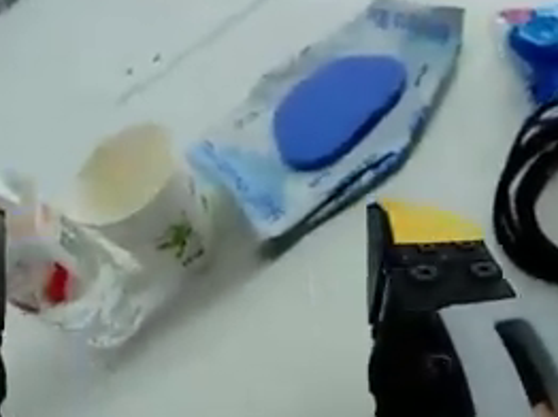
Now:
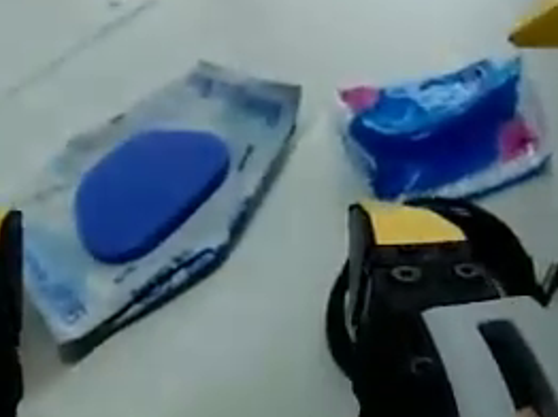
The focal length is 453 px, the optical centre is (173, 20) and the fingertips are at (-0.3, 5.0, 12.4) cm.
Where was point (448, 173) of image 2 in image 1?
out of view
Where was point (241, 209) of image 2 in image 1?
[419, 116]
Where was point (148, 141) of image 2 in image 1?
[334, 67]
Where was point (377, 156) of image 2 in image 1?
[533, 63]
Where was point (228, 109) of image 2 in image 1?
[404, 35]
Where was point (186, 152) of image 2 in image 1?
[368, 73]
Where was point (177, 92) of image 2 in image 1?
[358, 24]
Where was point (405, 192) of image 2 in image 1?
out of view
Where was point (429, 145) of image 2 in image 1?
out of view
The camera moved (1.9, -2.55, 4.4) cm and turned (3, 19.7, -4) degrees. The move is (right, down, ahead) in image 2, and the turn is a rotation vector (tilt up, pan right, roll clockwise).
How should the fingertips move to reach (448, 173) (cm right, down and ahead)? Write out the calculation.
In image 1: out of view, so can't triangulate
Depth by eye ≈ 22.1 cm
Right of the camera ≈ 16.3 cm
Down from the camera ≈ 9.0 cm
Offset = (right, down, depth) - fingertips = (16.3, 9.0, 22.1) - (-0.3, 5.0, 12.4) = (16.6, 4.0, 9.7) cm
Would the fingertips close on that exact spot? no
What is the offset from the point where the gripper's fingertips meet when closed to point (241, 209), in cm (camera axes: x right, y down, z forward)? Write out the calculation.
In image 1: (419, 116)
Lens distortion: significant, but it mostly cancels in the depth
Without the rotation = (419, 116) rotated by (-3, -19.7, 4) degrees = (238, 140)
Parallax in y = 140 - 209 = -69 px
Pixels from centre = 140 - 20 = 120 px
Depth = (focal length × move down - pixels from centre × move ahead) / parallax = (453 × (-2.55) - 120 × 4.4) / (-69) = (-1155.15 - 528) / (-69) = -1683.15 / (-69) = 24.4 cm
Right of the camera ≈ 4.0 cm
Down from the camera ≈ 11.0 cm
Offset = (right, down, depth) - fingertips = (4.0, 11.0, 24.4) - (-0.3, 5.0, 12.4) = (4.3, 6.0, 12.0) cm
Would the fingertips close on that exact spot? no
